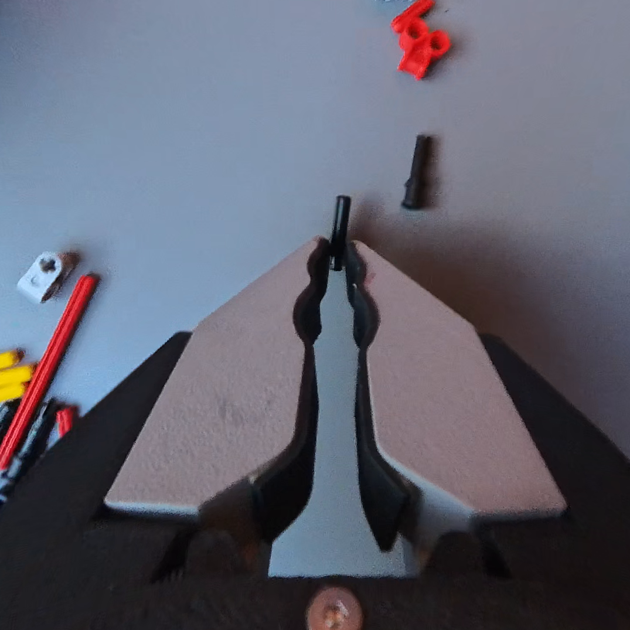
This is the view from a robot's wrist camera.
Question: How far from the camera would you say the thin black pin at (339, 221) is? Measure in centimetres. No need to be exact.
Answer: Somewhere near 15 centimetres.

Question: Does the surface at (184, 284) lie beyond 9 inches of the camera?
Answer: no

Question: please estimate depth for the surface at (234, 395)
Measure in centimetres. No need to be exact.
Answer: About 8 centimetres.

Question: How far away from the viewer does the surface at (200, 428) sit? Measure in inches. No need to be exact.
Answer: 3 inches, roughly.

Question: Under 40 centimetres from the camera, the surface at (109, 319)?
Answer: yes

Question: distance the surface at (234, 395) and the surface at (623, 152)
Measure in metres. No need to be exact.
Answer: Looks like 0.16 metres.

